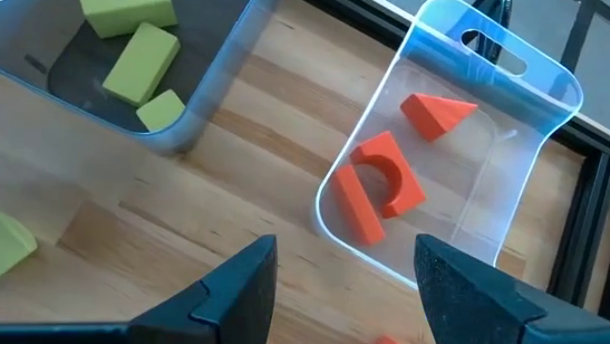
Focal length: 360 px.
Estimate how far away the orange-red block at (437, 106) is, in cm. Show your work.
True size ≈ 3.3 cm
Edge pixels: (428, 95), (454, 127)
Size in the image = √((454 - 428)² + (127 - 95)²) = 41 px
Depth = focal length × true size / size in the image = 360 × 3.3 / 41 = 29.0 cm
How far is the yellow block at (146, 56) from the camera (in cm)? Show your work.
True size ≈ 6.0 cm
Edge pixels: (121, 98), (163, 31)
Size in the image = √((163 - 121)² + (98 - 31)²) = 79 px
Depth = focal length × true size / size in the image = 360 × 6.0 / 79 = 27.3 cm
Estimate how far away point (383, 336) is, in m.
0.281
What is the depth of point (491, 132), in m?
0.337
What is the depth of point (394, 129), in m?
0.318
